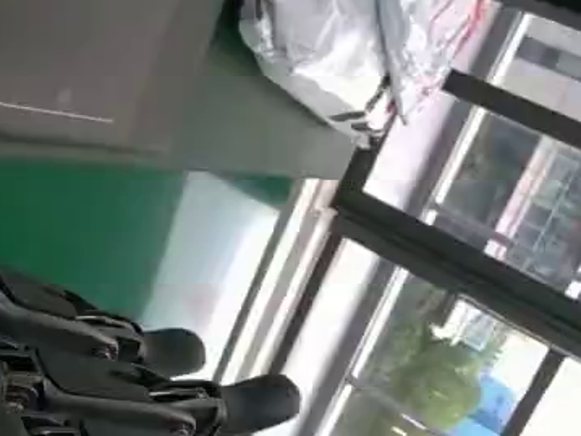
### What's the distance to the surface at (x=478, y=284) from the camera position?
The camera is 3.01 m from the surface at (x=478, y=284).

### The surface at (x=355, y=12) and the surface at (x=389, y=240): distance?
My estimate is 2.72 m.

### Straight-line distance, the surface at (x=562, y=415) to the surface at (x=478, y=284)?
I'd say 0.63 m.

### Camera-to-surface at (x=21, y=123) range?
Close to 0.32 m.

